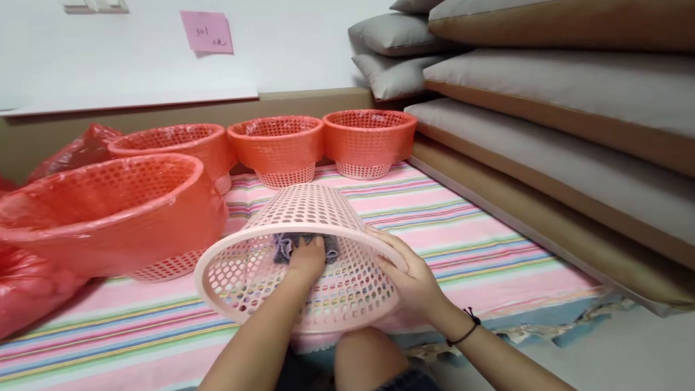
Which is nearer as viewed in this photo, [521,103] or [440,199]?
[521,103]

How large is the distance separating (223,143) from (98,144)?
386 millimetres

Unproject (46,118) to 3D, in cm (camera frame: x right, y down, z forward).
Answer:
(-121.1, -40.6, 71.1)

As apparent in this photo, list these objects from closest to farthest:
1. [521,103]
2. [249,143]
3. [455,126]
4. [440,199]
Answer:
1. [521,103]
2. [249,143]
3. [455,126]
4. [440,199]

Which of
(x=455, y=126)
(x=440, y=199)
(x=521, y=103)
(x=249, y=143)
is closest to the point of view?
(x=521, y=103)

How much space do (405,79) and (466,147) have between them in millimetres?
354

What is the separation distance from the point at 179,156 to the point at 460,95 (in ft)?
2.329

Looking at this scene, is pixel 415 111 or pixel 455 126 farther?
pixel 415 111

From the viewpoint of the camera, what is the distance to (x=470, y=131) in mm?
622

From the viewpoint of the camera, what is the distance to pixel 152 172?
470mm

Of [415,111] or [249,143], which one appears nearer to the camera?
[249,143]

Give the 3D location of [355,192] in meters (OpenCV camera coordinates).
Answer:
(0.019, -0.018, 0.771)

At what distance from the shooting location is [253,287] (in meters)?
0.420

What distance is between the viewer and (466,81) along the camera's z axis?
1.823ft

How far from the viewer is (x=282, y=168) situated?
67.7cm

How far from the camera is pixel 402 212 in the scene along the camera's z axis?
0.685m

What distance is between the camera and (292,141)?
1.931 feet

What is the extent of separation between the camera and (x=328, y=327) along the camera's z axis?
410 millimetres

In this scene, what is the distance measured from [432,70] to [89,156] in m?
1.051

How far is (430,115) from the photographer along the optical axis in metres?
0.725

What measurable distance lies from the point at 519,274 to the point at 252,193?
0.741 meters

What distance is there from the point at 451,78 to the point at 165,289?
904mm

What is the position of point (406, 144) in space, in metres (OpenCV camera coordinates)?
(0.184, -0.221, 0.748)
